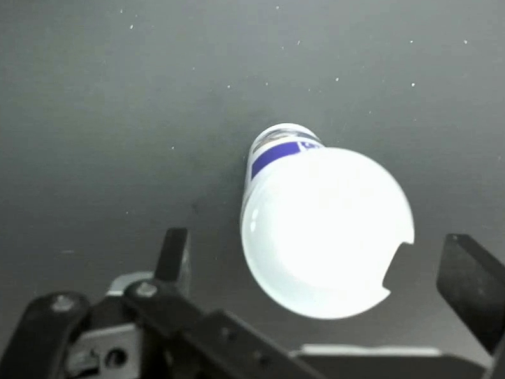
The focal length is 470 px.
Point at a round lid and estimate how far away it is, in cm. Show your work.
Location: (329, 231)
Edges: (279, 304), (353, 151)
Size in the image = sqrt((353 - 279)^2 + (304 - 151)^2) = 170 px
Physical size: about 7.6 cm
Distance from the camera = focal length * physical size / size in the image = 470 * 7.6 / 170 = 21.0 cm
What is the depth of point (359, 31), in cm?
34.3
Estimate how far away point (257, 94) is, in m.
0.360
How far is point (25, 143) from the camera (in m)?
0.380
